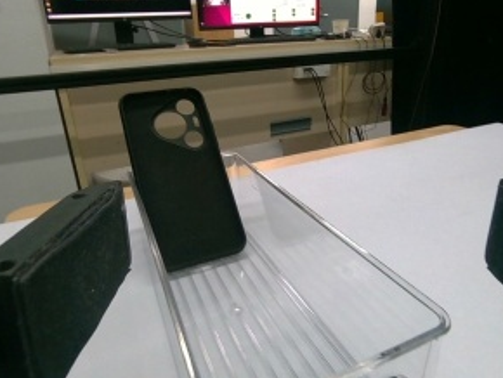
Query: In relation to the tray seen at (293, 309), is the black phone case seen at (179, 175) right or left in the image?
(1) right
(2) left
Result: 2
Query: Quick one: the black phone case seen at (179, 175) wider than 4 centimeters?
(1) Yes
(2) No
Result: 1
Query: vertically in the picture, does the black phone case seen at (179, 175) go down or up to reach the tray seen at (293, 309)?
(1) down
(2) up
Result: 1
